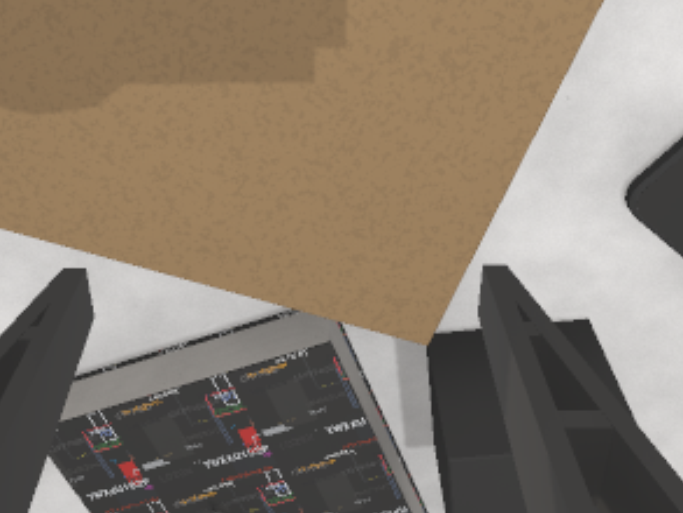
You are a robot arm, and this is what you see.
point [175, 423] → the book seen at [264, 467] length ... 42 mm
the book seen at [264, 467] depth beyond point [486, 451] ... 56 mm
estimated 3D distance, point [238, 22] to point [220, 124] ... 36 mm
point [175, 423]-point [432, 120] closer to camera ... Point [432, 120]
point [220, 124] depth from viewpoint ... 274 mm
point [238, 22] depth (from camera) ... 256 mm
